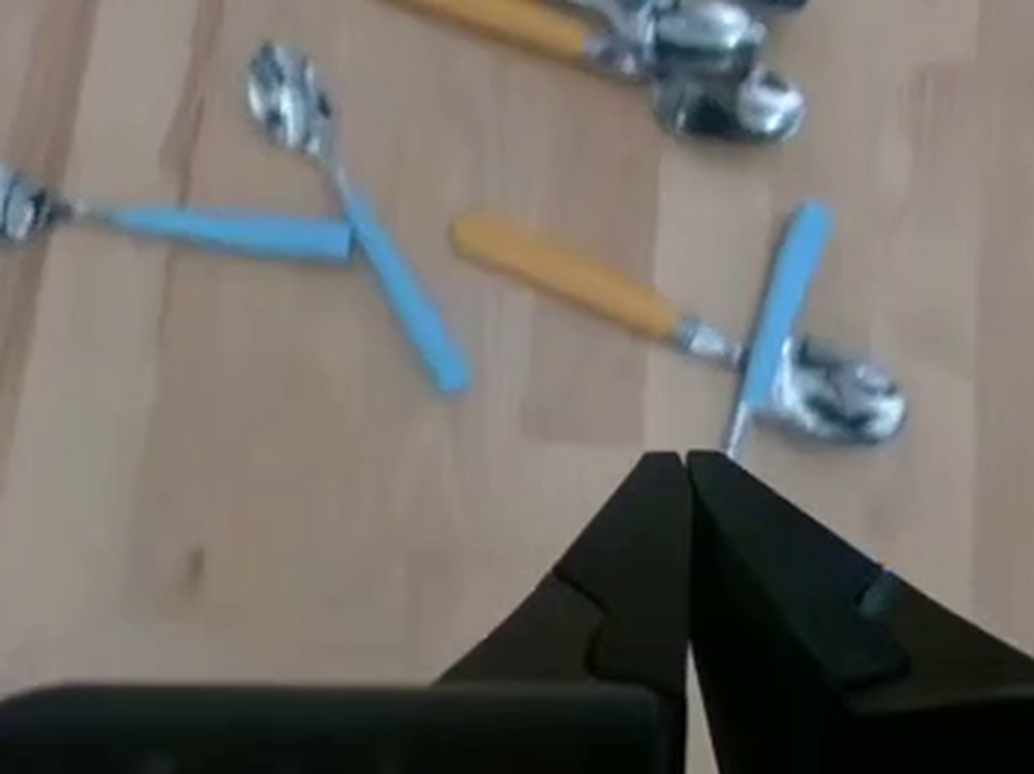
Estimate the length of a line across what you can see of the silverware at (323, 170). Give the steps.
Actual size ≈ 15.5 cm
Edge pixels: (260, 47), (438, 391)
Apparent size = √((438 − 260)² + (391 − 47)²) = 387 px
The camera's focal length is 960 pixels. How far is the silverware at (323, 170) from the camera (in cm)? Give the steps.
Distance = focal length × actual size / apparent size = 960 × 15.5 / 387 = 38.4 cm
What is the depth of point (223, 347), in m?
0.365
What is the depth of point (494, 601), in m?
0.361
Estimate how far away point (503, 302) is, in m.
0.381
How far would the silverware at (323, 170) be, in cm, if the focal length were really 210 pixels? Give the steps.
Distance = focal length × actual size / apparent size = 210 × 15.5 / 387 = 8.4 cm
